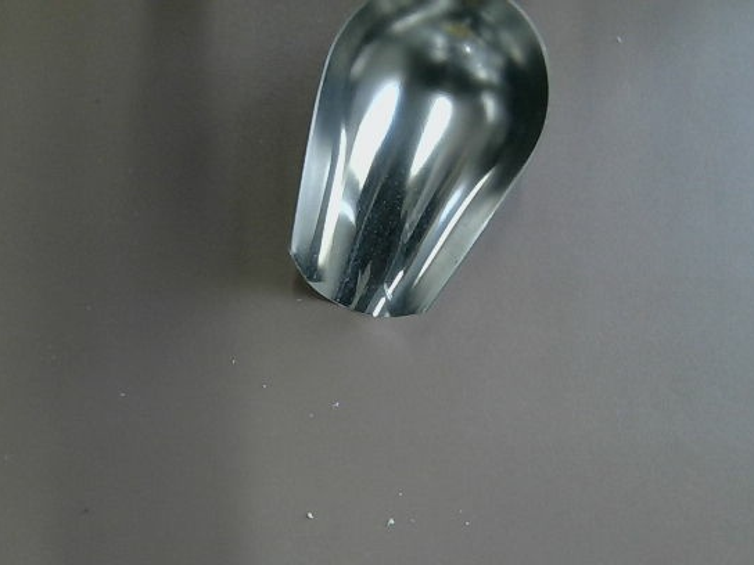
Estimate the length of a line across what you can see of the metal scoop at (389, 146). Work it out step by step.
Physical span ≈ 9.2 cm
Edge pixels: (310, 129), (517, 175)
Span in pixels = √((517 - 310)² + (175 - 129)²) = 212 px
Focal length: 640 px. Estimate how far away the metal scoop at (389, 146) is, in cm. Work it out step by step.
Distance from the camera = focal length × physical span / span in pixels = 640 × 9.2 / 212 = 27.8 cm
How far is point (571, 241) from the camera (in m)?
0.316
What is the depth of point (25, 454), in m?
0.302
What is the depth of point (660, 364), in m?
0.320
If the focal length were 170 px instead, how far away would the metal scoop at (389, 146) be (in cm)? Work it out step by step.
Distance from the camera = focal length × physical span / span in pixels = 170 × 9.2 / 212 = 7.4 cm
